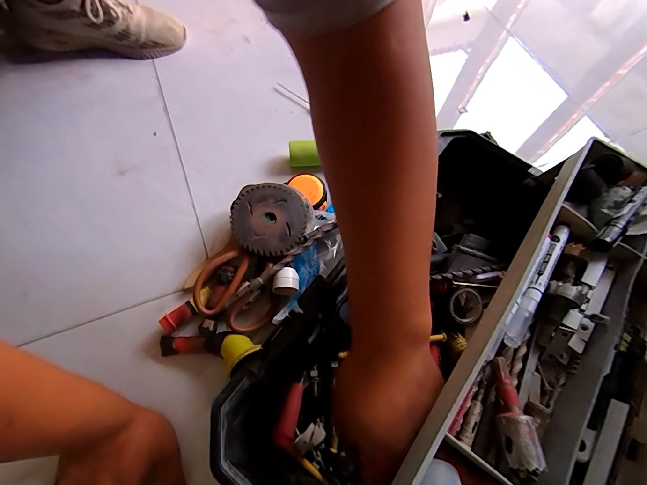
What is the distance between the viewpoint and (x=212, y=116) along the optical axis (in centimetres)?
57.5

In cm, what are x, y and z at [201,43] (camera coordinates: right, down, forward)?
(-25.9, -42.3, 64.0)

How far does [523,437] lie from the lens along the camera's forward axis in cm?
19.7

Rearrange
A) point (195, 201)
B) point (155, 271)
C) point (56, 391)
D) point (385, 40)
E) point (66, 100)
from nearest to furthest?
point (385, 40) → point (56, 391) → point (155, 271) → point (195, 201) → point (66, 100)

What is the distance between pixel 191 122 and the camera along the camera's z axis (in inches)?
22.14

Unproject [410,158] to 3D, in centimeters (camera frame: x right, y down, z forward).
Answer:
(6.3, -6.0, 21.6)

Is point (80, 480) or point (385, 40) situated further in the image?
point (80, 480)

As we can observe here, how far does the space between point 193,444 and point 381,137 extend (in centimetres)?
40.8

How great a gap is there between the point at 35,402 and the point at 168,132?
444mm

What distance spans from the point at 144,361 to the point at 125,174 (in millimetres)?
303

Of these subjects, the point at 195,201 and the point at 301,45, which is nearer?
the point at 301,45

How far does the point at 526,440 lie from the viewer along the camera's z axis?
19.7cm

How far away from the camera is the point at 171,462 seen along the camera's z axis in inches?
13.15

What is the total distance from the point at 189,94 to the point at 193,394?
1.742 feet

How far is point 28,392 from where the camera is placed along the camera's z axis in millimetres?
243

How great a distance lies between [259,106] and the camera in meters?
0.590

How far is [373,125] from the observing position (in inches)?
8.28

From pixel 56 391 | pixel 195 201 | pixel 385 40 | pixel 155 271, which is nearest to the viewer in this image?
pixel 385 40

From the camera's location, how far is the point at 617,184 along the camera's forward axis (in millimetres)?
309

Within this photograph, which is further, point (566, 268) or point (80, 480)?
point (80, 480)

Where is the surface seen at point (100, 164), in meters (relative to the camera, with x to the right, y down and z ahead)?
(-0.375, -0.132, 0.507)

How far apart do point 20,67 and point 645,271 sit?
954mm

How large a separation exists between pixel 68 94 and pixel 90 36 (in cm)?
11.4
